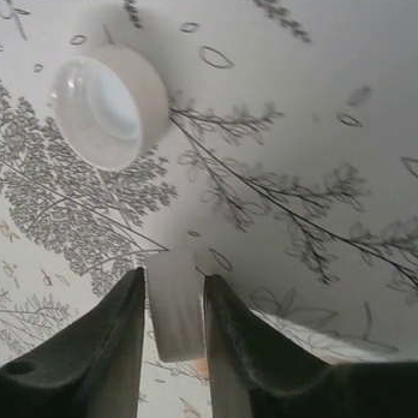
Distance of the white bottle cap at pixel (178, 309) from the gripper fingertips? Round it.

1 cm

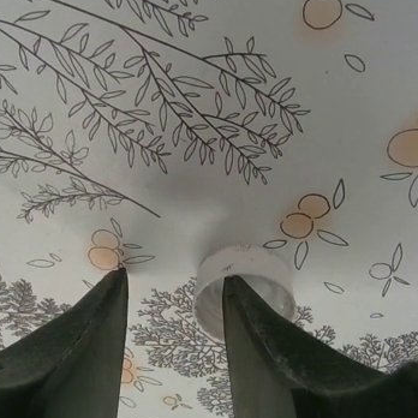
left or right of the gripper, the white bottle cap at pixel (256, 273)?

right

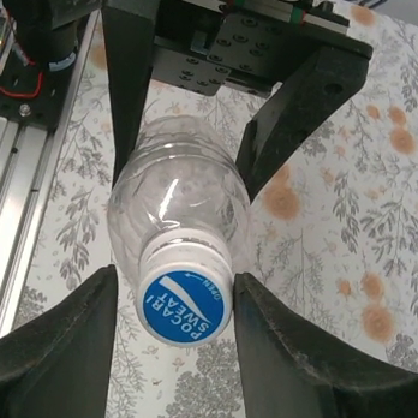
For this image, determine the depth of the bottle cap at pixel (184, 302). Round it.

14 cm

